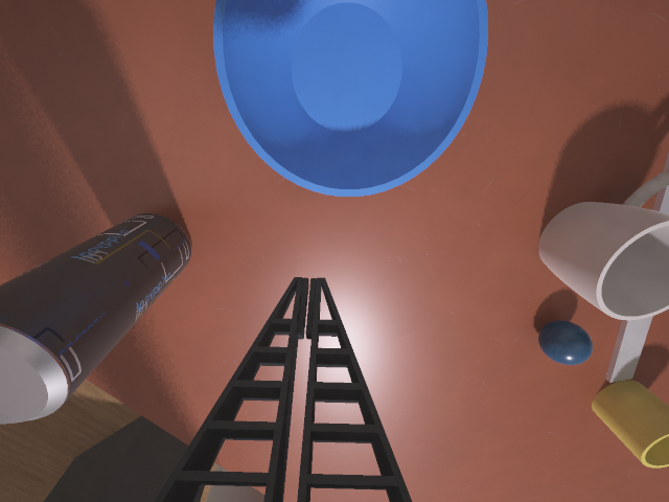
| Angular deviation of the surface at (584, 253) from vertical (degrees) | 2 degrees |
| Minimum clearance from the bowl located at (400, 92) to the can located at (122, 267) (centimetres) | 8.9 cm |
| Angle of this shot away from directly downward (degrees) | 24 degrees |
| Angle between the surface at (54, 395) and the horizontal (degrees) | 45 degrees |
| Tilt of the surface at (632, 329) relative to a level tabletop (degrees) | 0 degrees |
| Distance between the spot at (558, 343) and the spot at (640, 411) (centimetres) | 14.7 cm |
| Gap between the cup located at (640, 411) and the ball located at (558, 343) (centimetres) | 10.9 cm |
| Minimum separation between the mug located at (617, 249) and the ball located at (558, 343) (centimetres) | 4.2 cm |
